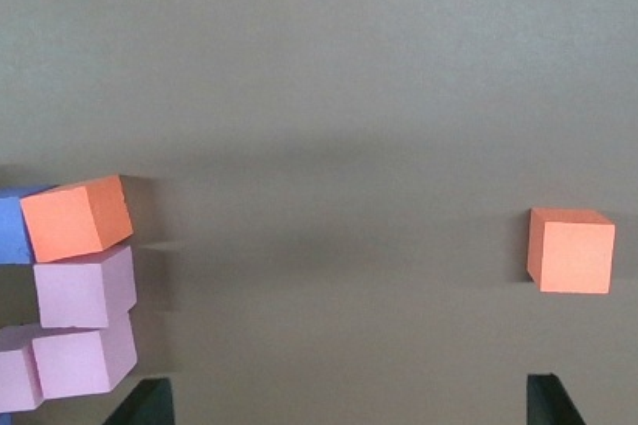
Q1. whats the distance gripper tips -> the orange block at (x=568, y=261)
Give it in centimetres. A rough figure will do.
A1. 38 centimetres from the fingertips.

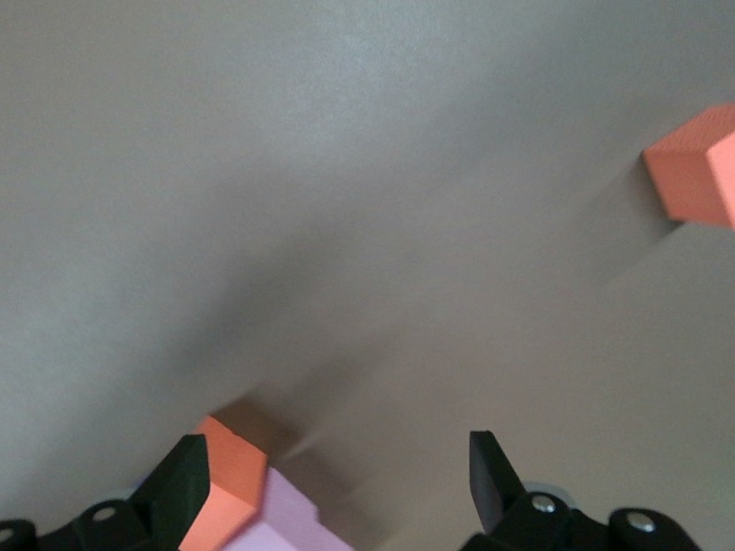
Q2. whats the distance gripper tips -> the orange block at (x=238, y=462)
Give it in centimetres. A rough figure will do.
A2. 21 centimetres from the fingertips.

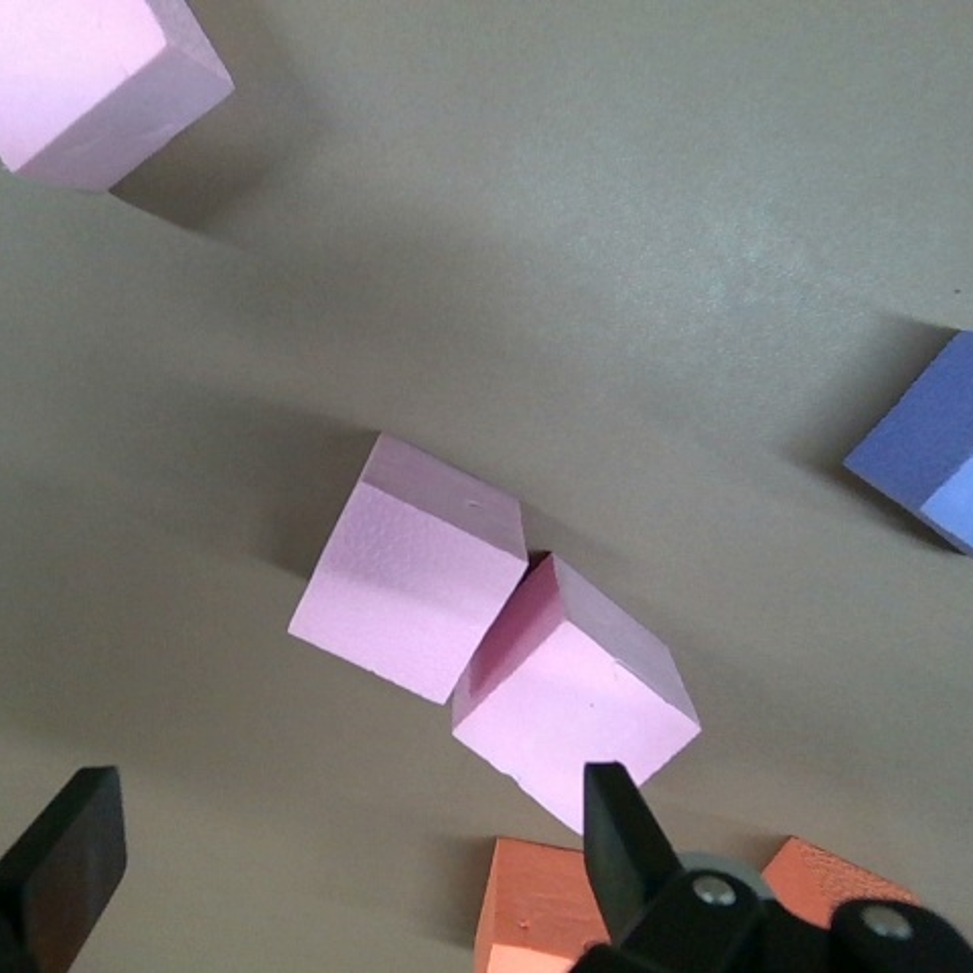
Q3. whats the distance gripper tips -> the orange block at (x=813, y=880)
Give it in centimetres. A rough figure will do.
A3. 25 centimetres from the fingertips.

